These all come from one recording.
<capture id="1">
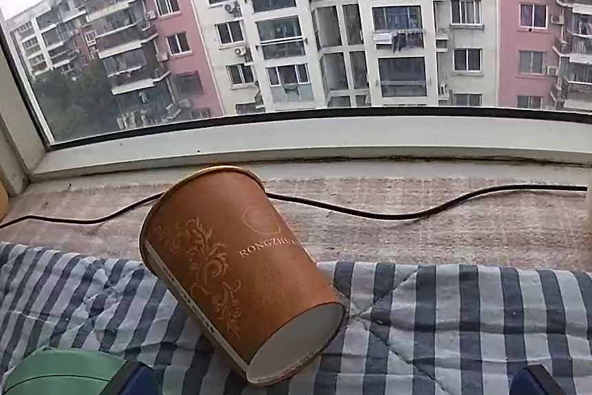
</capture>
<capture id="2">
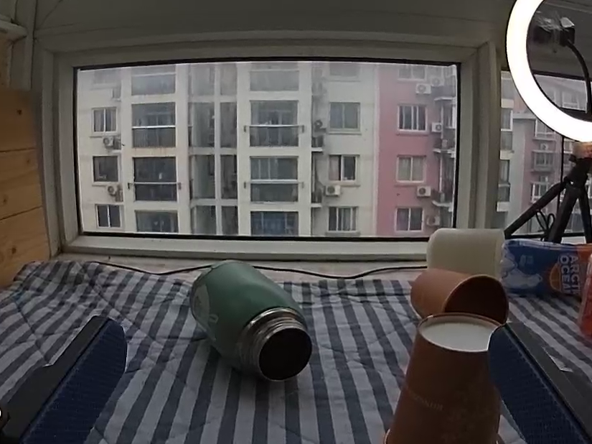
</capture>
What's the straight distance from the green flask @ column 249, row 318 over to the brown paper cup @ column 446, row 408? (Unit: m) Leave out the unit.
0.164
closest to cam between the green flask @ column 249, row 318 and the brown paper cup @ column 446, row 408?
brown paper cup
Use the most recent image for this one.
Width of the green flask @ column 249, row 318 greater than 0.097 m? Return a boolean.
false
